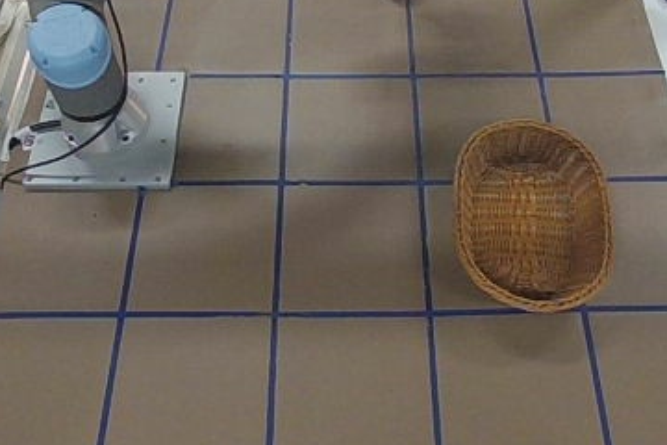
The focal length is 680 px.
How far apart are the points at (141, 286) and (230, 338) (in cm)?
17.2
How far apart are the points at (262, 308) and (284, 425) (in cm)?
18.4
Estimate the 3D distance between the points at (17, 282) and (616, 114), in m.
1.071
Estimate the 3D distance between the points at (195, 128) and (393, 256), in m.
0.435
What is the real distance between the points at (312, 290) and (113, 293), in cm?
31.4
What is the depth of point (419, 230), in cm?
113.4
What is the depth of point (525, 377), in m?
1.010
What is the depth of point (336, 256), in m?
1.113
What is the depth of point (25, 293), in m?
1.082
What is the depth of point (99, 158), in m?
1.184
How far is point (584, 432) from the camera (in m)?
0.973
